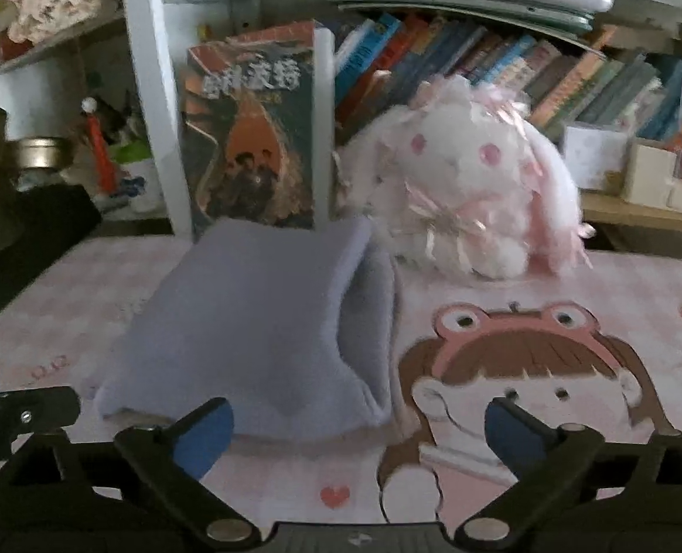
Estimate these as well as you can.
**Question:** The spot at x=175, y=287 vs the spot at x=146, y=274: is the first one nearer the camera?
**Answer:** yes

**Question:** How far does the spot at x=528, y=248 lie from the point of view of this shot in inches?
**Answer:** 14.3

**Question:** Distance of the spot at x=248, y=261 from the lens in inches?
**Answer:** 13.6

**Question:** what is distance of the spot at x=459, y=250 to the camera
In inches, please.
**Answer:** 14.7

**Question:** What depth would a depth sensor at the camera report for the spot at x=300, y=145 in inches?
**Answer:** 15.5

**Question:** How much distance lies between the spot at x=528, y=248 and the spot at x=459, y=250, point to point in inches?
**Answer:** 2.5

